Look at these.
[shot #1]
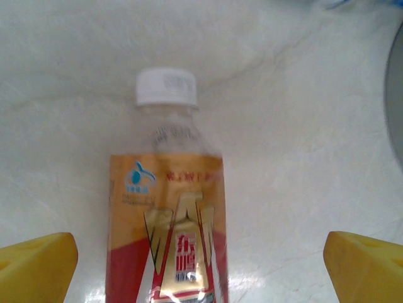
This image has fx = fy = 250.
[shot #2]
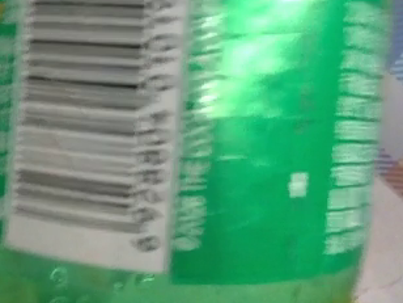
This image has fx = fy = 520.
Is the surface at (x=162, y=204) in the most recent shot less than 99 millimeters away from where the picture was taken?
yep
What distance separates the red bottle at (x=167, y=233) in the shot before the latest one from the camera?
About 102 millimeters.
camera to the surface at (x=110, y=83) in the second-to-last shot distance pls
I'd estimate 145 millimeters.
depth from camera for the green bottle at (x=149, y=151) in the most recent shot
65 millimeters or so.
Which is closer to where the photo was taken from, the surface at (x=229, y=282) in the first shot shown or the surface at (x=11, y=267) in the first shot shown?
The surface at (x=11, y=267) in the first shot shown is closer.
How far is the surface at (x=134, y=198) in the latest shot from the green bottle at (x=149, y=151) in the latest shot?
Roughly 6 millimeters.
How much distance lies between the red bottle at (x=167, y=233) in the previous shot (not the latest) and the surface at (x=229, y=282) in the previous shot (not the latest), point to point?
Straight line: 96 millimeters.
